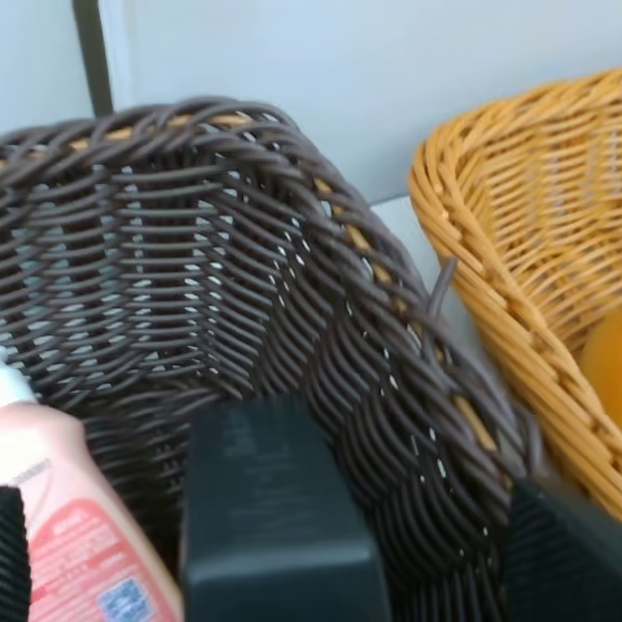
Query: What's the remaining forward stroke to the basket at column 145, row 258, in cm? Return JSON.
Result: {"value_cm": 12.1}
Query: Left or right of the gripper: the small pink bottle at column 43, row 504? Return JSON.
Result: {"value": "left"}
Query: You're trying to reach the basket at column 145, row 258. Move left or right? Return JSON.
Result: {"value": "left"}
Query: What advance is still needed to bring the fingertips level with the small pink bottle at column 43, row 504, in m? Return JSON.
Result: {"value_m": 0.061}
